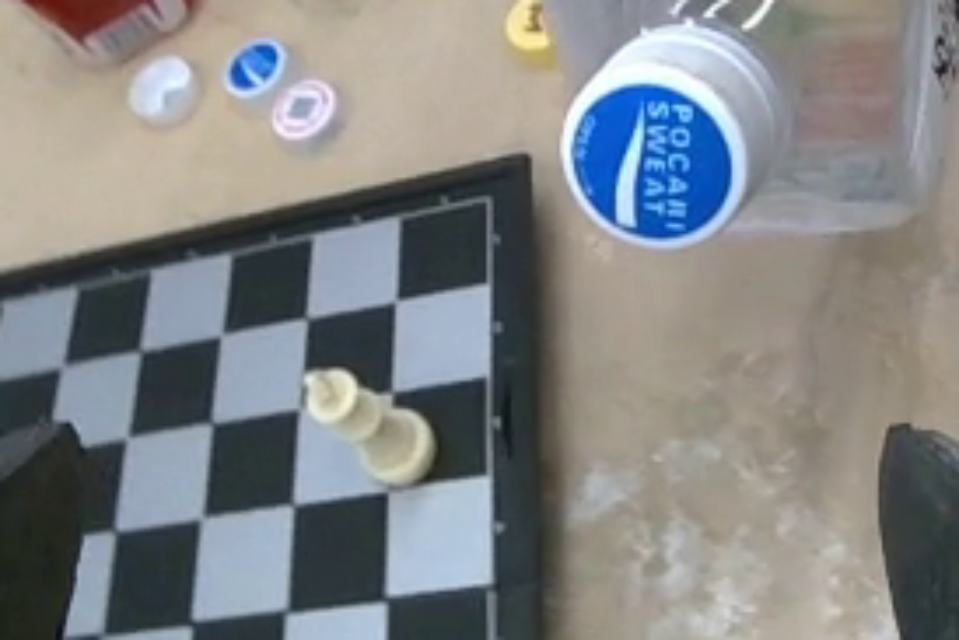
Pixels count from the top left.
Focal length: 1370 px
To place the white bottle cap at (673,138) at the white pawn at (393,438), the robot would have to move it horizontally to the left in the image.
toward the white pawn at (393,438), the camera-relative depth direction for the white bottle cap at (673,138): farther
